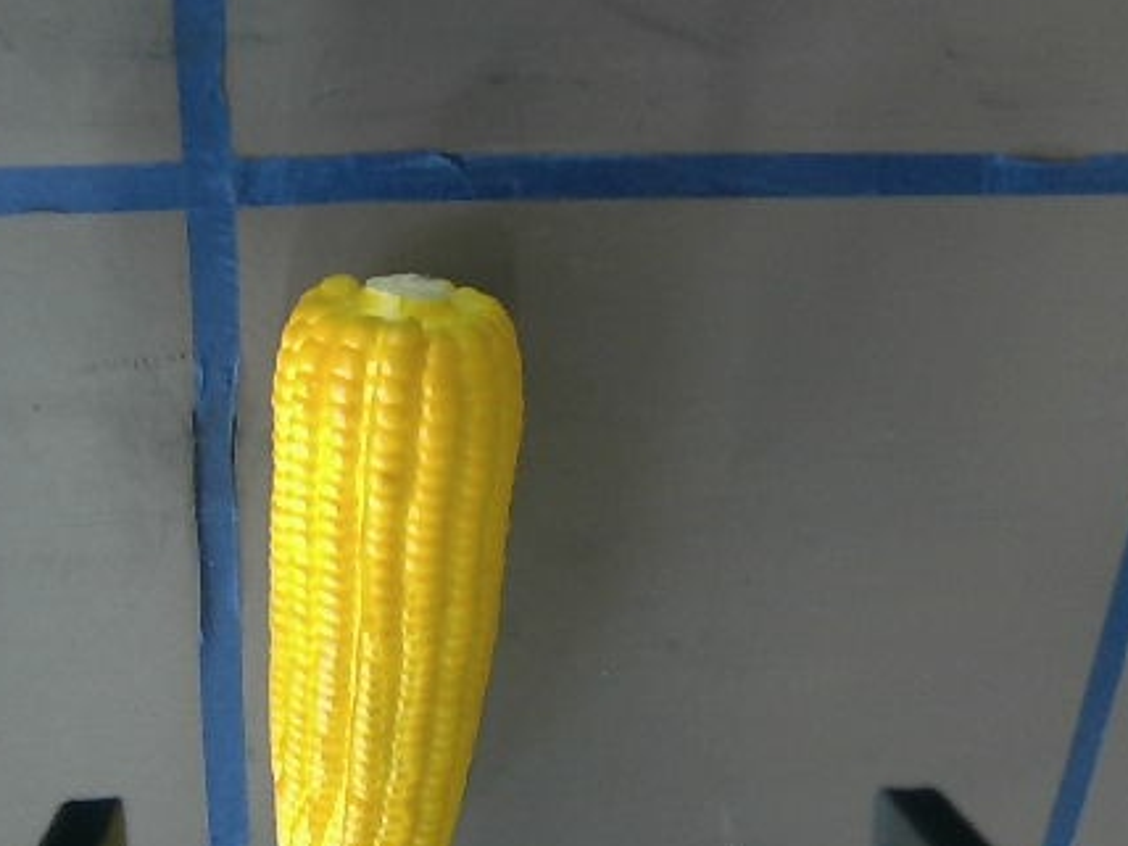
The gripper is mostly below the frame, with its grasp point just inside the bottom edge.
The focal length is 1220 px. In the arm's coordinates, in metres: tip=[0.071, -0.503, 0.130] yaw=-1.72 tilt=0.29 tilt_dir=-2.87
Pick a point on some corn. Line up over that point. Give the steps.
Corn: at (396, 407)
Going straight down, the gripper lands at: (407, 530)
Error right in the image ≈ -0.002 m
Error up in the image ≈ 0.025 m
Image right, in the arm's axes = (cos(yaw), sin(yaw)) = (cos(-1.72), sin(-1.72)) = (-0.149, -0.989)
Image up, in the arm's axes = (-sin(yaw), cos(yaw)) = (0.989, -0.149)
Move = error right × image right + error up × image up = -0.002 × (-0.149, -0.989) + 0.025 × (0.989, -0.149) = (0.025, -0.002) m
Goal = tip + move = (0.071, -0.503) + (0.025, -0.002) = (0.096, -0.505) m
Length of the move = √(0.025² + (-0.002)²) = 0.025 m
Lined up before the move (within 0.02 m)? 0.025 ≥ 0.02, so no
